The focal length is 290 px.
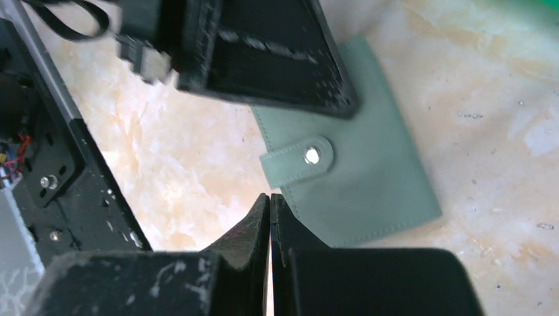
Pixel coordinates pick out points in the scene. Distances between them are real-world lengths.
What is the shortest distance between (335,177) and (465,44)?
96mm

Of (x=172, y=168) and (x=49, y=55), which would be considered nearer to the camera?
(x=172, y=168)

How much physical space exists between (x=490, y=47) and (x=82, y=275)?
0.182m

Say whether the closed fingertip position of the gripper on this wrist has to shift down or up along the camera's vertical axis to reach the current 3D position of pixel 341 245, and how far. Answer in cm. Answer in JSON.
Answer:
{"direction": "down", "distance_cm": 2.8}

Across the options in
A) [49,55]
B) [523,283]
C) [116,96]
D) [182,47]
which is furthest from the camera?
[49,55]

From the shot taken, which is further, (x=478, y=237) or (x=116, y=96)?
(x=116, y=96)

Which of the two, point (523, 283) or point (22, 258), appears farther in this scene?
point (22, 258)

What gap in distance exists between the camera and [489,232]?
0.141 m

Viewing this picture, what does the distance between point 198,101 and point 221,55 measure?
109mm

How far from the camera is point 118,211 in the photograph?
0.788 feet

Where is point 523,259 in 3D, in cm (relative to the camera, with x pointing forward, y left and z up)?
(13.6, -11.8, -4.8)

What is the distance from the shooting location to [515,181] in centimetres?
13.7

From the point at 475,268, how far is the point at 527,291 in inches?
0.88

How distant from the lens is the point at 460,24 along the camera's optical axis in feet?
0.478

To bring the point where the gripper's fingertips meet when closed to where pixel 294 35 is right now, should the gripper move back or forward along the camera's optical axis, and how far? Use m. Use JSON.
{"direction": "back", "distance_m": 0.031}

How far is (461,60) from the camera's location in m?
0.146

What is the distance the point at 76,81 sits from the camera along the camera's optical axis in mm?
264

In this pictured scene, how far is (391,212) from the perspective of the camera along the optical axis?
150mm

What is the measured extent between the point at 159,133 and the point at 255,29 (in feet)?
0.476

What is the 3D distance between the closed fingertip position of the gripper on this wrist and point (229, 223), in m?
0.065

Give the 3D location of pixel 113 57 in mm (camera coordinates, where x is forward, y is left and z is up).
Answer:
(245, 144, 89)

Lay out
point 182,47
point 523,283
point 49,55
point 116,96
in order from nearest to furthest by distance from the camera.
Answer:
1. point 182,47
2. point 523,283
3. point 116,96
4. point 49,55

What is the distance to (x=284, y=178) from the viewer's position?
0.170 metres

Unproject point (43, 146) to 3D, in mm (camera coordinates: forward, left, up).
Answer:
(264, 221, 13)

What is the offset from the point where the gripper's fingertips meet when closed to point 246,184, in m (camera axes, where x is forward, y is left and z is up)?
(0.046, 0.019, 0.004)

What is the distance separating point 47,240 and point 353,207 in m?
0.289

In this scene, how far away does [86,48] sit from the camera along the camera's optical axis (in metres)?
0.259
